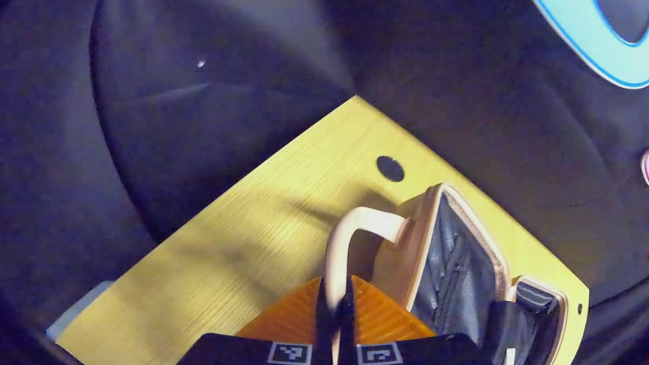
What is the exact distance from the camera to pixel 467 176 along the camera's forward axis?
1.466ft

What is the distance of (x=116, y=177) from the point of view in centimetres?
35.7

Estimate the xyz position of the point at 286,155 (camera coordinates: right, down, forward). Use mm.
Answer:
(-52, -42, 350)

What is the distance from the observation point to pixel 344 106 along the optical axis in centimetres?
45.0

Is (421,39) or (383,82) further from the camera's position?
(383,82)

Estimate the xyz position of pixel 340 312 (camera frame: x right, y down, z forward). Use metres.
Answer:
(0.007, 0.073, 0.110)

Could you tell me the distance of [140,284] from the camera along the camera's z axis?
18.5 centimetres

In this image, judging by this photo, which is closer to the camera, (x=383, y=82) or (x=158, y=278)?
(x=158, y=278)

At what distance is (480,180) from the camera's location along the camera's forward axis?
16.98 inches

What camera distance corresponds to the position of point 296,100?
17.52 inches

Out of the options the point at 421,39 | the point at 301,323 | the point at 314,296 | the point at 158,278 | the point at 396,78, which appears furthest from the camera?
the point at 396,78

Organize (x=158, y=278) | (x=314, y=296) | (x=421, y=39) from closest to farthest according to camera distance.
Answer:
(x=314, y=296) < (x=158, y=278) < (x=421, y=39)

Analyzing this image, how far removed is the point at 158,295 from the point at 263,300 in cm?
10.8

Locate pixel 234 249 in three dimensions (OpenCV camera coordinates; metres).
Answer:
(-0.096, 0.082, 0.252)

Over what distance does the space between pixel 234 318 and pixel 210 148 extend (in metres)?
0.357

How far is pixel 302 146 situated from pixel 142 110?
0.963 feet

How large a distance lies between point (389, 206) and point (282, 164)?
16.9 cm

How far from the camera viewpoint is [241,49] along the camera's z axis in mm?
333

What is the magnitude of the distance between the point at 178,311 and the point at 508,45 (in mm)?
502

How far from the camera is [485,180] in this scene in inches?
16.73

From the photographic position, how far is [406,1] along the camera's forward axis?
0.777ft

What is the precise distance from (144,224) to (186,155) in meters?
0.220

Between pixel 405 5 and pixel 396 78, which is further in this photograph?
pixel 396 78
